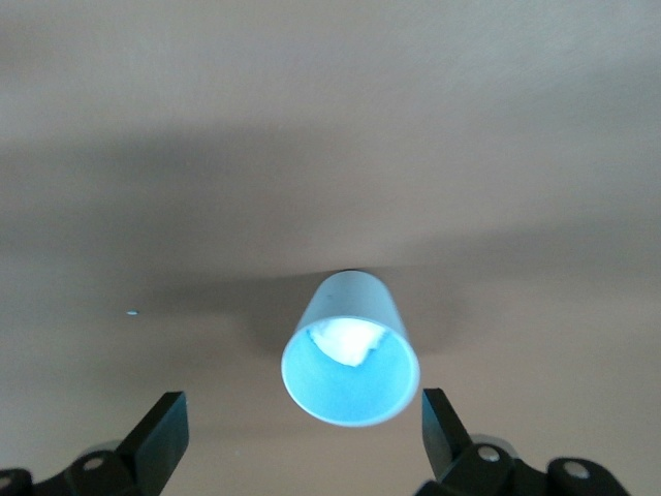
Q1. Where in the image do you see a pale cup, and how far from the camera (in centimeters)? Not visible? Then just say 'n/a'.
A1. (x=351, y=357), 28.1 centimeters

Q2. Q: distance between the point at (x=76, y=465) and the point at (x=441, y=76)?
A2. 24.6 centimeters

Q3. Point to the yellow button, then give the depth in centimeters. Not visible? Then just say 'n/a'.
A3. n/a

